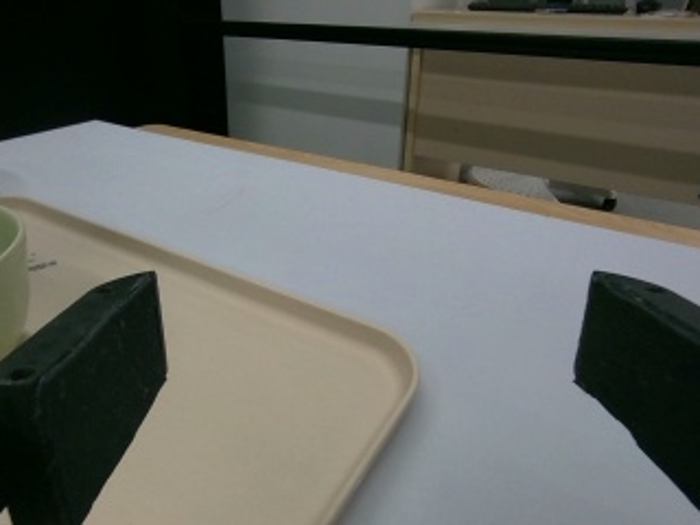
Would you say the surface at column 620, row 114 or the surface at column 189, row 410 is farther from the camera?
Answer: surface at column 620, row 114
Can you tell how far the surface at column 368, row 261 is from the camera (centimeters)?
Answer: 32.1
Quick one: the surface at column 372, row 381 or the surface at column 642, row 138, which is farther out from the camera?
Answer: surface at column 642, row 138
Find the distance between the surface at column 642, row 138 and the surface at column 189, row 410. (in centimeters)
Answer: 132.3
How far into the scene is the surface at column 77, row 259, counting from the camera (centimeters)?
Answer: 30.7
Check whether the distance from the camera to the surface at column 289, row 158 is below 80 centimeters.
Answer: yep
